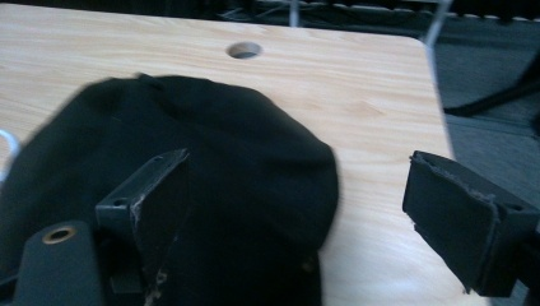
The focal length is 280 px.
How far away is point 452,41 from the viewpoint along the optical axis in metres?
1.579

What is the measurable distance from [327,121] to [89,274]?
268mm

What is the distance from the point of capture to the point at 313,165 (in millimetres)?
235

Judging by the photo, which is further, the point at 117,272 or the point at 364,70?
the point at 364,70

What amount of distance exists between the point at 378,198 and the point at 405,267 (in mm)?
56

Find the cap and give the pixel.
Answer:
(191, 185)

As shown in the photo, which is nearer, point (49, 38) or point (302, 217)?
point (302, 217)

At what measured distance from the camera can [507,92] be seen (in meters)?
1.035

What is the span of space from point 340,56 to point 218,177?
0.264 metres

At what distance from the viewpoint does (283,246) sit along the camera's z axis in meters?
0.186

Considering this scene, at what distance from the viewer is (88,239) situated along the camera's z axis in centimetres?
5.6

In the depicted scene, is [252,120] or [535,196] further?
[535,196]

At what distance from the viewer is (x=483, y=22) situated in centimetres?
173.5

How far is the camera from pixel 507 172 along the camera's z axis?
0.956m

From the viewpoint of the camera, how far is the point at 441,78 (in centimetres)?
134.3

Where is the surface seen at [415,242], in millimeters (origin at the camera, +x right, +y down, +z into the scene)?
(108, 66, 203)

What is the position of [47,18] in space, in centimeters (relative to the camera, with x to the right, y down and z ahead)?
(-40.7, -24.6, 50.5)

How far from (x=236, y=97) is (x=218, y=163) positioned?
3.27 inches
